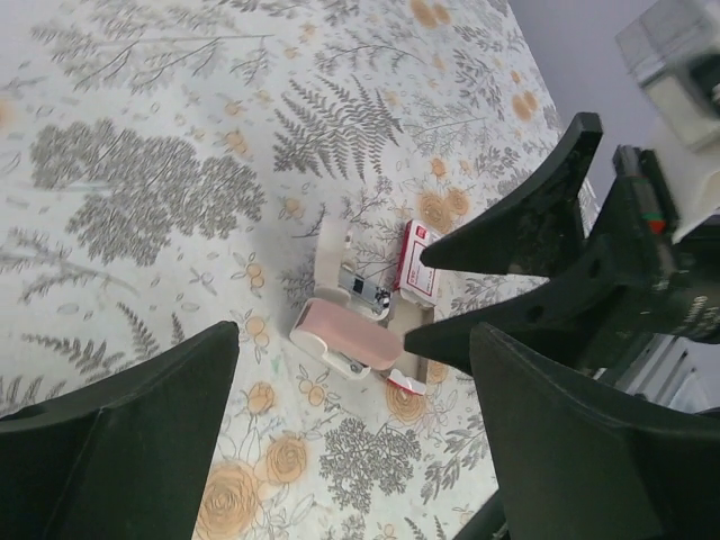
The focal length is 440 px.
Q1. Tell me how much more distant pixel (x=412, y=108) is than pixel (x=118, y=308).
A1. Approximately 0.21 m.

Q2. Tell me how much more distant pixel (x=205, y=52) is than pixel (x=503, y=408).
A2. Approximately 0.19 m.

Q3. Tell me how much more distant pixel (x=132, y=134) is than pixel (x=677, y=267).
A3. Approximately 0.11 m.

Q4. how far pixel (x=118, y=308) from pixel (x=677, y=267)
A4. Approximately 0.25 m.

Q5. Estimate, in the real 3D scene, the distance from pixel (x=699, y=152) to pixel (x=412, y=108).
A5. Approximately 0.32 m.

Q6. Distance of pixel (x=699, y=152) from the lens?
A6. Approximately 0.15 m.

